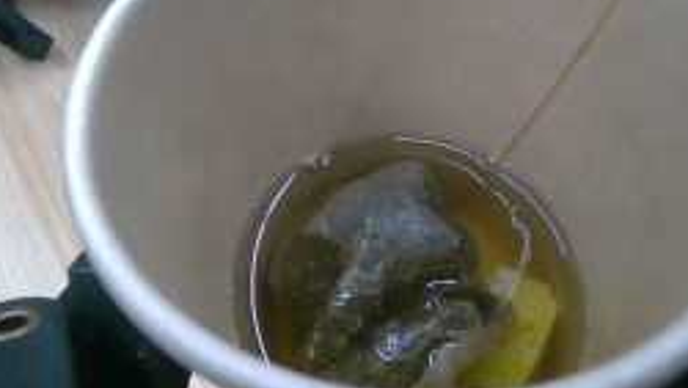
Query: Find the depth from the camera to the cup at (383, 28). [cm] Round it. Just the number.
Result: 11
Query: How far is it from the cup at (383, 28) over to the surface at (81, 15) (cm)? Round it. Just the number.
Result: 33
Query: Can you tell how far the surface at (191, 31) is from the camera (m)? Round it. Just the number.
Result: 0.08
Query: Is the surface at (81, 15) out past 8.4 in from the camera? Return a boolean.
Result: true
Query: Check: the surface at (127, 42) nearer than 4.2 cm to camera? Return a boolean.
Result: false
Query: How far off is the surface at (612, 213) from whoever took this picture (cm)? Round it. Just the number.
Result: 9
